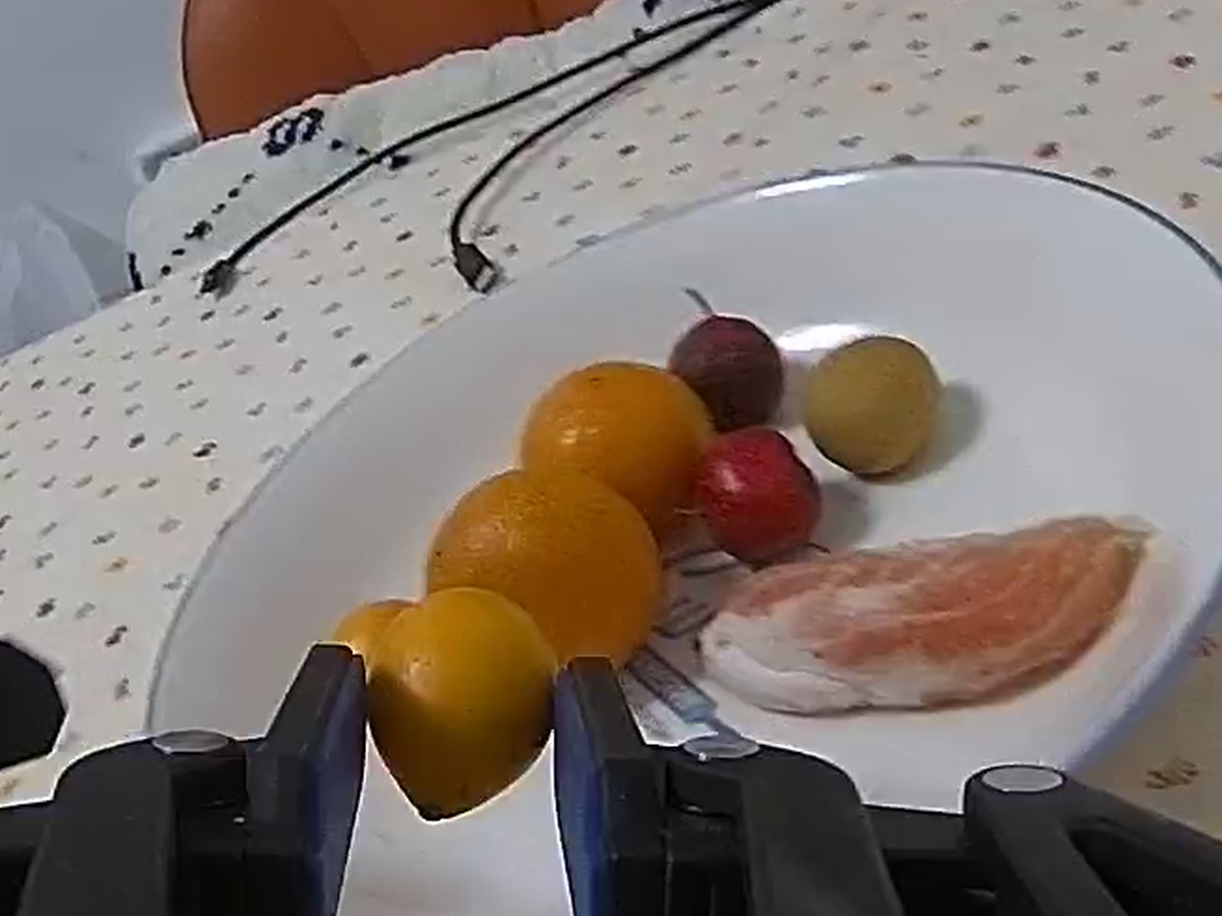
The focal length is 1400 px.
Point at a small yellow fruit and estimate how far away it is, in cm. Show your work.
Pixel: (463, 670)
Endpoints: (400, 610), (518, 776)
Size in pixels = sqrt((518 - 400)**2 + (776 - 610)**2) = 204 px
Physical size ~ 2.1 cm
Depth = focal length * physical size / size in pixels = 1400 * 2.1 / 204 = 14.4 cm
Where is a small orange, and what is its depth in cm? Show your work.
Pixel: (629, 426)
Endpoints: (545, 390), (695, 470)
Size in pixels = sqrt((695 - 545)**2 + (470 - 390)**2) = 170 px
Physical size ~ 3.3 cm
Depth = focal length * physical size / size in pixels = 1400 * 3.3 / 170 = 27.2 cm
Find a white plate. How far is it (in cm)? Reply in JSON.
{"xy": [1096, 351], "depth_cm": 23.1}
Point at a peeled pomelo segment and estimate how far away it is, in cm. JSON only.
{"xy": [982, 612], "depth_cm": 19.4}
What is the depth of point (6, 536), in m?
0.444
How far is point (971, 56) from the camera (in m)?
0.412
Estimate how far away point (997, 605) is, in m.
0.194
